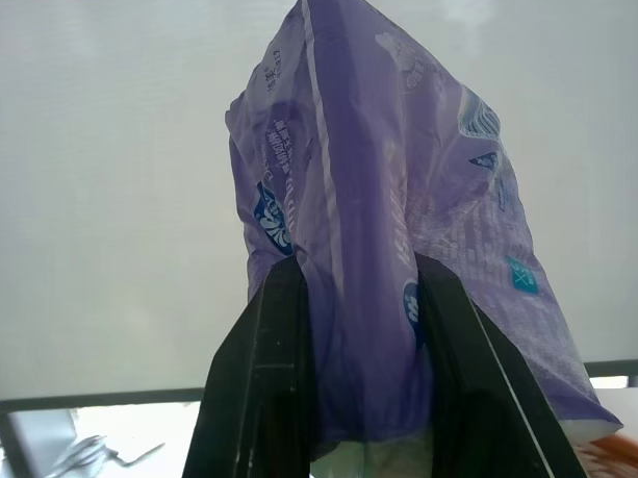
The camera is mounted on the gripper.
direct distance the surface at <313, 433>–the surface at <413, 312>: 1.0 inches
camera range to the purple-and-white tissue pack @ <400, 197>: 3.2 inches
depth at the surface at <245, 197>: 5.3 inches
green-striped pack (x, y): no green-striped pack visible
